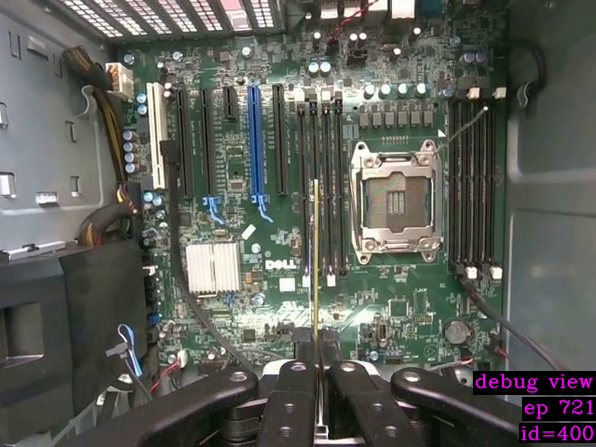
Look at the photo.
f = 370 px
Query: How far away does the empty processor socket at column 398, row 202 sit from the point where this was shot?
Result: The camera is 30.9cm from the empty processor socket at column 398, row 202.
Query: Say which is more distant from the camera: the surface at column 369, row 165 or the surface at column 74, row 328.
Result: the surface at column 369, row 165
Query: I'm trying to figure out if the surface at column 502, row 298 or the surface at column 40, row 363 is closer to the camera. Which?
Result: That's the surface at column 40, row 363.
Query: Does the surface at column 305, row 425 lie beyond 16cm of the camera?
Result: no
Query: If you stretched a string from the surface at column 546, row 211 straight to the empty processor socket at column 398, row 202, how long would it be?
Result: approx 10.6cm
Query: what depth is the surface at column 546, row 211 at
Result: Looks like 25.8cm.
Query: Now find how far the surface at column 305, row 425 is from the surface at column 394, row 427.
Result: Roughly 1.9cm.
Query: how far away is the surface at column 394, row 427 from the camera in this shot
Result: 7.7cm or so.
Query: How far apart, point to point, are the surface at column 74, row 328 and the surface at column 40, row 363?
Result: I get 2.4cm.
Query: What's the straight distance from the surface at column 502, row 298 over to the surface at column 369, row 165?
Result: 16.4cm or so.
